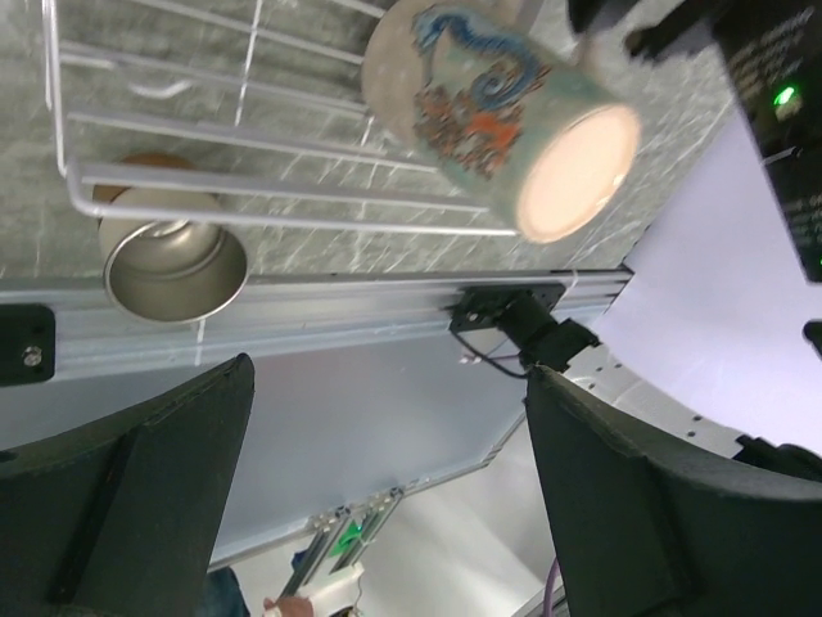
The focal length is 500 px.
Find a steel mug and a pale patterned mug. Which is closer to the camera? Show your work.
Steel mug: at (174, 264), depth ~ 33.5 cm
Pale patterned mug: at (495, 108), depth ~ 22.6 cm
Comparison: 22.6 < 33.5
Closer: pale patterned mug
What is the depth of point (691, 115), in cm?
60.4
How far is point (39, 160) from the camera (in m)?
0.280
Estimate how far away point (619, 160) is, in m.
0.245
